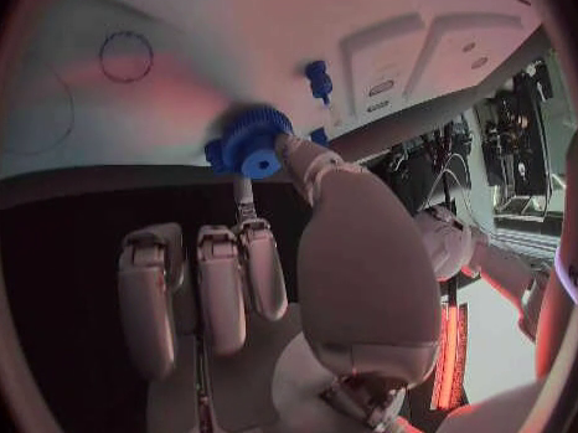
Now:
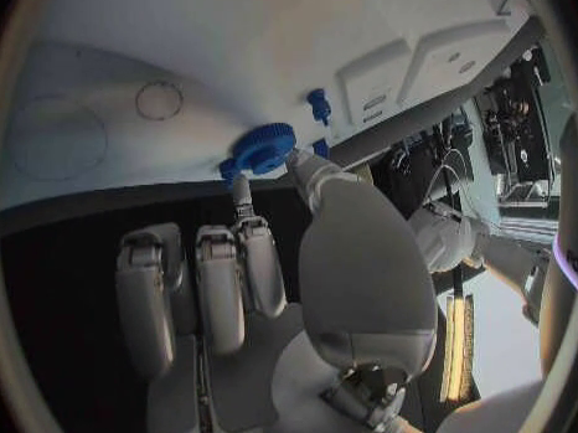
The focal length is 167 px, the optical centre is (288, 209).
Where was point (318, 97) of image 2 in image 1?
[318, 70]
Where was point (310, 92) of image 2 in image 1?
[309, 64]
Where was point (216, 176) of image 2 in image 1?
[201, 161]
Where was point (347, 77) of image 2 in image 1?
[353, 48]
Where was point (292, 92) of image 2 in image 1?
[286, 62]
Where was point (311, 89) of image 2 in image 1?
[310, 61]
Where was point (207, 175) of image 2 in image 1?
[191, 159]
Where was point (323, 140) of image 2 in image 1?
[321, 130]
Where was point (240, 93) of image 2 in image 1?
[222, 54]
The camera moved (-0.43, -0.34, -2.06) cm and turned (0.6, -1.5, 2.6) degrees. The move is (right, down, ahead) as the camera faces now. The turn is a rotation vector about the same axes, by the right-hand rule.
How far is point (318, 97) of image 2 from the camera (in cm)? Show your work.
In image 1: (318, 70)
Lens distortion: too large to triangulate
Depth by eye ≈ 10.9 cm
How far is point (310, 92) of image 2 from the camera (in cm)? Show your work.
In image 1: (309, 64)
Lens distortion: too large to triangulate
Depth by eye ≈ 10.9 cm
